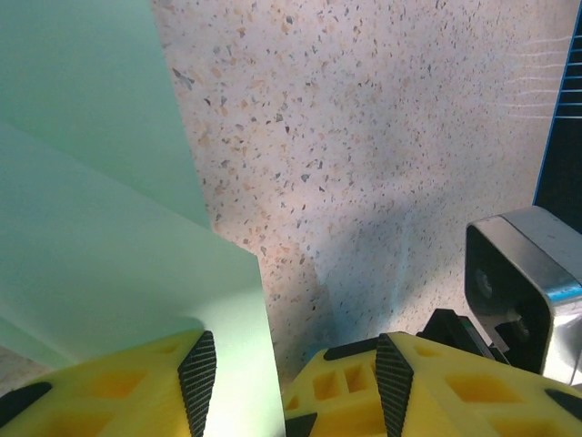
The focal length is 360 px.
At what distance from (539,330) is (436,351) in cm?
3.8

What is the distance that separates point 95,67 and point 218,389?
88 millimetres

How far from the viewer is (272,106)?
119mm

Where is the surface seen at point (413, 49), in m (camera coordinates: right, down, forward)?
(0.062, -0.085, 0.177)

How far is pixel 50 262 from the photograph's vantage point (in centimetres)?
7.3

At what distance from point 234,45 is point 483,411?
4.17 inches

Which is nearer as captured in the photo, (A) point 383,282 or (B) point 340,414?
(B) point 340,414

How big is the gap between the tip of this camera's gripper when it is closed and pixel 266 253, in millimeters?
46

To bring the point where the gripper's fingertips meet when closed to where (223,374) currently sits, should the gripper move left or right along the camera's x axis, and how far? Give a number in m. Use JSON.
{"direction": "left", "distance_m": 0.021}

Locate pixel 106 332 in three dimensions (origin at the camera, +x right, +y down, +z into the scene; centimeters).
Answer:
(-4.3, 2.7, 8.3)

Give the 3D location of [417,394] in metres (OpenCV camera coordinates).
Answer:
(0.023, 0.033, 0.065)

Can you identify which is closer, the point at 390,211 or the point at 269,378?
the point at 269,378

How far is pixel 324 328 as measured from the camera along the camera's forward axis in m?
0.171

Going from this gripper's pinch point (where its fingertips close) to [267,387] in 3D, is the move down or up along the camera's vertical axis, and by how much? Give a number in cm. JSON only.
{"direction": "down", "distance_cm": 2.1}

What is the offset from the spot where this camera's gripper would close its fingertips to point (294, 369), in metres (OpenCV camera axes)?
(0.000, 0.035, 0.068)

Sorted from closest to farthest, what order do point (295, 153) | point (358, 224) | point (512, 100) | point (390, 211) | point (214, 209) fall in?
1. point (214, 209)
2. point (295, 153)
3. point (358, 224)
4. point (390, 211)
5. point (512, 100)

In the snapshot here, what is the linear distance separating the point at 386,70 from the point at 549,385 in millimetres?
141

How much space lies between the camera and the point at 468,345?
0.464 ft

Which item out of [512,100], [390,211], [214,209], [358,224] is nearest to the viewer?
[214,209]

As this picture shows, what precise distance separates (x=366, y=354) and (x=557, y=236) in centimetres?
8.2

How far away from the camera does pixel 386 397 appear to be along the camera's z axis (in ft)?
0.279

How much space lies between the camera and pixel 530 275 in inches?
3.61

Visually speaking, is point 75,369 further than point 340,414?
No

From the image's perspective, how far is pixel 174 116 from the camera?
0.308ft

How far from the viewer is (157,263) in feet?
0.288

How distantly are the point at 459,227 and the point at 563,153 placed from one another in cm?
36.9

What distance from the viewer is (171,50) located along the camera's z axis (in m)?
0.091
